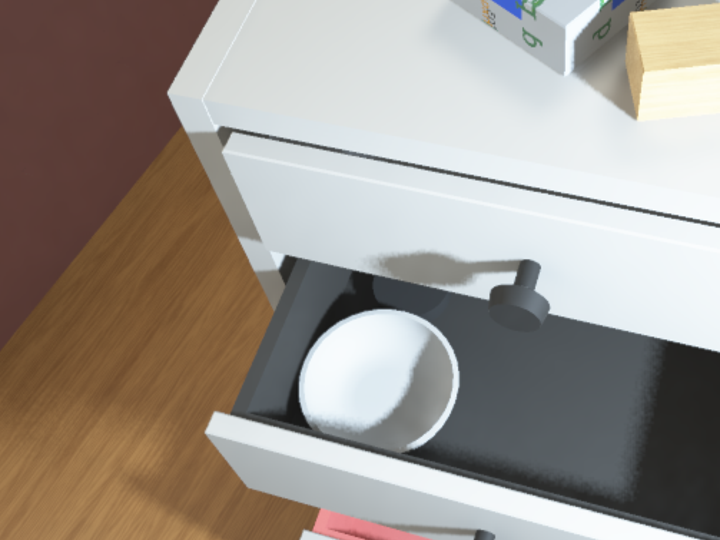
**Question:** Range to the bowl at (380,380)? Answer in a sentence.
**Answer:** The camera is 23.1 in from the bowl at (380,380).

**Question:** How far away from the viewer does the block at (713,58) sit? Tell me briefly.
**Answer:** 14.8 in.

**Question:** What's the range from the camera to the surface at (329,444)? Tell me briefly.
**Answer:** Depth: 19.2 in.

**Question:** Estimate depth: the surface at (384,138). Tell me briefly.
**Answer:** Close to 16.6 in.

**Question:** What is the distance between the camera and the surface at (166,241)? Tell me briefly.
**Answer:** About 42.9 in.

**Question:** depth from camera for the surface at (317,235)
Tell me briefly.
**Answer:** Roughly 19.4 in.

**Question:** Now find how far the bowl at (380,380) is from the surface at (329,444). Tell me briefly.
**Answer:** Roughly 4.2 in in a straight line.

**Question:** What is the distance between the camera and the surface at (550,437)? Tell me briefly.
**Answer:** 21.9 in from the camera.

